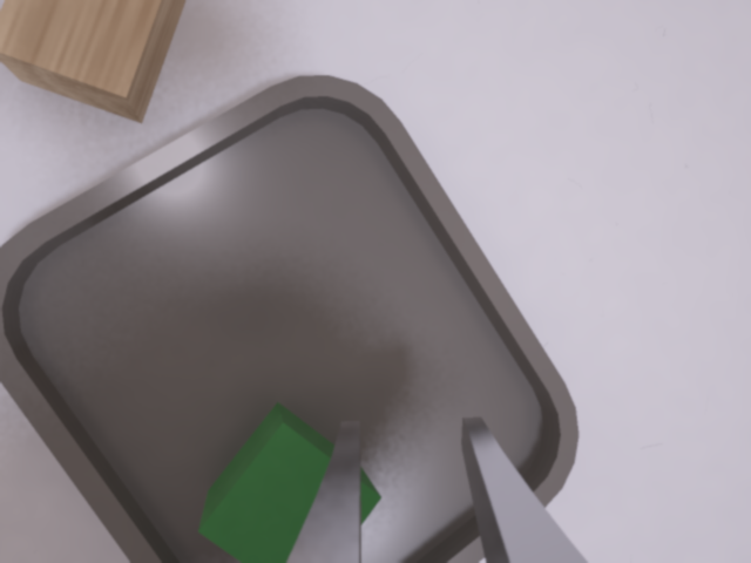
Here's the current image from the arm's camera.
### Tell me how much farther the gripper must advance to line up with the tray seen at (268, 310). Use cm. No need to be exact.
4 centimeters.

### Which is the shorter reach from the fingertips, the cube seen at (271, 490) or the spot at pixel (144, 466)?
The cube seen at (271, 490).

### How far away does the spot at pixel (534, 46) sit from the point where this was shot (cm)? No need to be exact.
20 centimeters.

### Determine the vertical component, in the gripper camera image, of the spot at pixel (735, 541)'s offset from the gripper's pointing line. Use cm. No need to be exact.
Down by 8 centimeters.

### Which horizontal and vertical shift centers the end effector on the tray (cm)? No need to be exact.
Left by 4 centimeters, up by 1 centimeter.

### left/right + up/down from the tool axis to the spot at pixel (534, 46)
Use cm. No need to be exact.
Right by 5 centimeters, up by 8 centimeters.

### how far do the fingers have to go forward to get to the spot at pixel (735, 541)
Use cm. No need to be exact.
4 centimeters.

### How far laterally do the gripper fingers have to travel to be aligned with the spot at pixel (735, 541) (cm)? No need to be exact.
Right by 12 centimeters.

